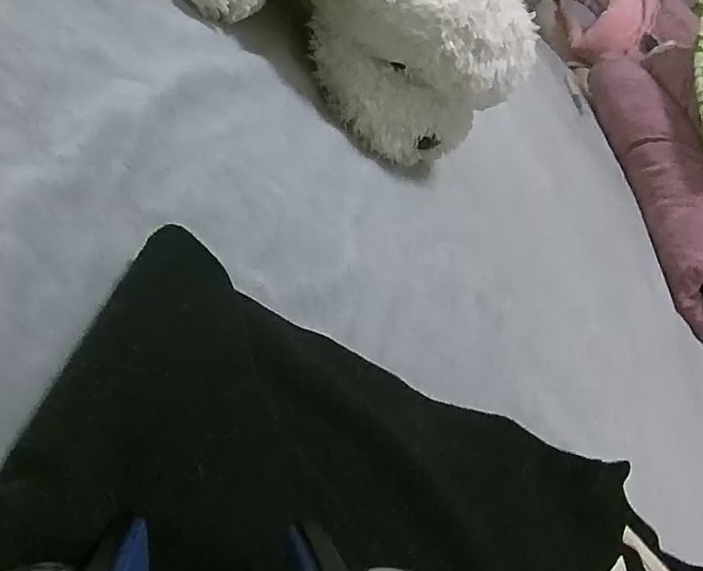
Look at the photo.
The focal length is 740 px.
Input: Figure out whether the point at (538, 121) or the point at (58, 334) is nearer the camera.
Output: The point at (58, 334) is nearer.
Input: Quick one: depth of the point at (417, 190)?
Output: Roughly 0.423 m from the viewpoint.
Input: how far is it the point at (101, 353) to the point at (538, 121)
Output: Roughly 0.735 m.
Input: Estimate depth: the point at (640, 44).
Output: 1.690 m from the camera.
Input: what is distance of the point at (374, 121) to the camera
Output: I'd say 0.391 m.
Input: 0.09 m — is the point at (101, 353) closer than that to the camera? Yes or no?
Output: No
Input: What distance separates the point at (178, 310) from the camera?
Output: Depth: 0.198 m.
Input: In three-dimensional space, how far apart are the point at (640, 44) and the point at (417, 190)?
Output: Looks like 1.550 m.
